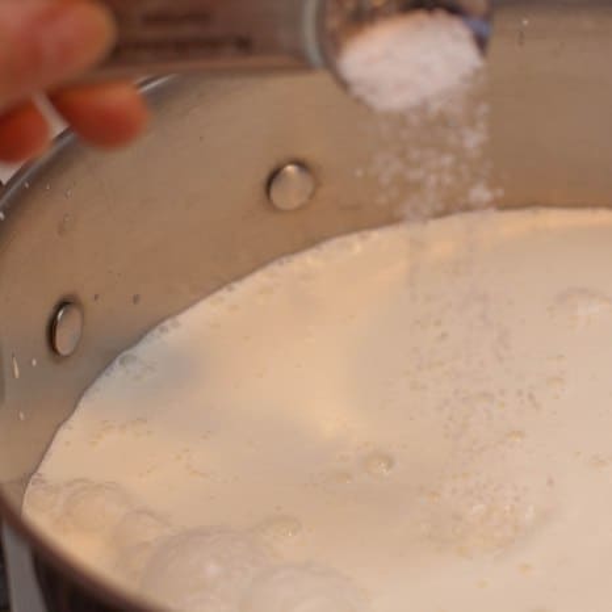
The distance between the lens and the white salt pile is 40.1 centimeters.
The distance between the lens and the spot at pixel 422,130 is 50.5 centimeters.
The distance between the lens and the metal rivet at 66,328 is 46.4 centimeters.
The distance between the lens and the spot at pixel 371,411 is 47.1 centimeters.
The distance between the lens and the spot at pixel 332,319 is 49.7 centimeters.
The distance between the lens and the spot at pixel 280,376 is 48.4 centimeters.
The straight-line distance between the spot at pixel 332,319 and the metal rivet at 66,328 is 6.5 centimeters.
